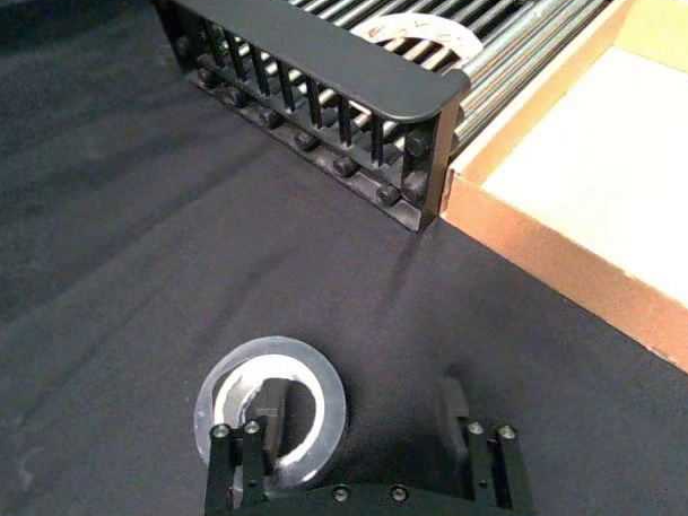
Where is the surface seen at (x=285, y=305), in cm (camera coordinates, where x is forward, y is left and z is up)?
(22.1, 2.9, -2.4)

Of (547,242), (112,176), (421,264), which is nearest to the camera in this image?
(547,242)

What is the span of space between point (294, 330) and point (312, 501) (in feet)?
0.345

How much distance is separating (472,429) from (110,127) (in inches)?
11.57

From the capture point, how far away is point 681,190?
23.8 cm

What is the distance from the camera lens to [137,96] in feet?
1.043

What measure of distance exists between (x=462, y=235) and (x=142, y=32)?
313 millimetres

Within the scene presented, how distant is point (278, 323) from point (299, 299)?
0.052 ft

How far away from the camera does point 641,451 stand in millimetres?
175

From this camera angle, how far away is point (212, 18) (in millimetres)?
206

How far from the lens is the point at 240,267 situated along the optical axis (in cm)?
23.5

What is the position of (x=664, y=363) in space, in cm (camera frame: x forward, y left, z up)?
(19.2, -14.0, -4.6)

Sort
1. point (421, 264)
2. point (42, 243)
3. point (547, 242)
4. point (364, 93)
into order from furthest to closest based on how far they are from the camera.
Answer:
1. point (42, 243)
2. point (421, 264)
3. point (547, 242)
4. point (364, 93)

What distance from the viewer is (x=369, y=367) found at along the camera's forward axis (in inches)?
7.93

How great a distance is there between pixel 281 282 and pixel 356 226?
0.051m

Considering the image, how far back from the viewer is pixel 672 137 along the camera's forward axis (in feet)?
0.847

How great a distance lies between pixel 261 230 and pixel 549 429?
0.169m

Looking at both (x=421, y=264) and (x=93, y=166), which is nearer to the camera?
(x=421, y=264)

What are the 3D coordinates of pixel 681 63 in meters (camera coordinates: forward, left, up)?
(0.286, -0.219, 0.126)

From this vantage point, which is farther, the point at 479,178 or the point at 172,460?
the point at 479,178

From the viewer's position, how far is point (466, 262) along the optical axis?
22.6 cm

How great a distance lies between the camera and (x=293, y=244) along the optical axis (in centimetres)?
24.0

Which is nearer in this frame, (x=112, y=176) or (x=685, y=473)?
(x=685, y=473)
